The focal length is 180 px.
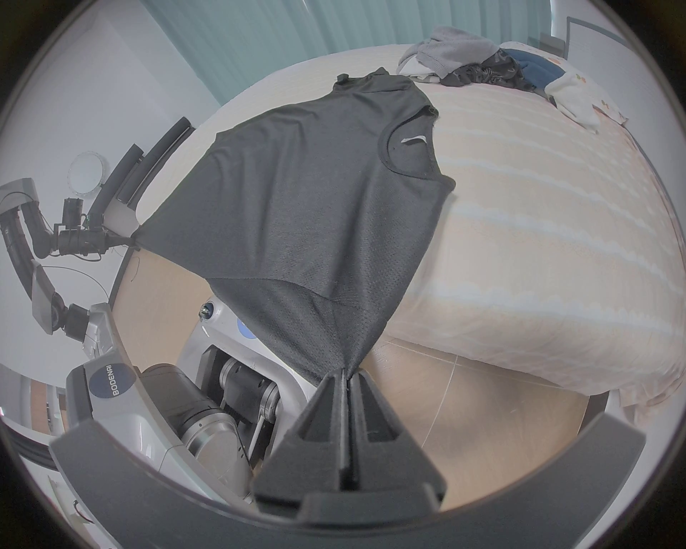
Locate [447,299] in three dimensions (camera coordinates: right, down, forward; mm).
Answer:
(88, 21, 143)

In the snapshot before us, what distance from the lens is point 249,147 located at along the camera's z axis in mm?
305

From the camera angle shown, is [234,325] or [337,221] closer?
[337,221]

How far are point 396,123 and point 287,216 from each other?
20.6 cm

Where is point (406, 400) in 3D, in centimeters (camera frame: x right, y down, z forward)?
(17.6, 34.6, 43.6)

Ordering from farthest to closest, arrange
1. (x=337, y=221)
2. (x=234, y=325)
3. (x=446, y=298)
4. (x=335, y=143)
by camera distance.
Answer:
(x=234, y=325)
(x=335, y=143)
(x=337, y=221)
(x=446, y=298)

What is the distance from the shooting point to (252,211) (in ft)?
0.782

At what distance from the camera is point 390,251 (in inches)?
6.01

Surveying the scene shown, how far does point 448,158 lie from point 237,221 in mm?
288

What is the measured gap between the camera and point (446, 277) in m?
0.140

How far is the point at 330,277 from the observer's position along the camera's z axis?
16.2 cm

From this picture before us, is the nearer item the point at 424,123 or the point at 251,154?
the point at 424,123

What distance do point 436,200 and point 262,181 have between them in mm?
243

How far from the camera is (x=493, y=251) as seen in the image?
0.129 meters

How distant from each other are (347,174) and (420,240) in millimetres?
126

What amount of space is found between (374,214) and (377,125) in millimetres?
176

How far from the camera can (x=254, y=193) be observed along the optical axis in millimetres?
248

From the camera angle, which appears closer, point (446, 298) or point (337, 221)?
point (446, 298)

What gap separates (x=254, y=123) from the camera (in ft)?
1.139

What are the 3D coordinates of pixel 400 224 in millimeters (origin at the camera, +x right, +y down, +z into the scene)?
(51, -44, 156)

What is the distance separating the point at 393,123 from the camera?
0.218m

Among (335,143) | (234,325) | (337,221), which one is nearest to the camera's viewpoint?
(337,221)

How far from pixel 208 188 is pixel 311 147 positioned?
0.221 meters
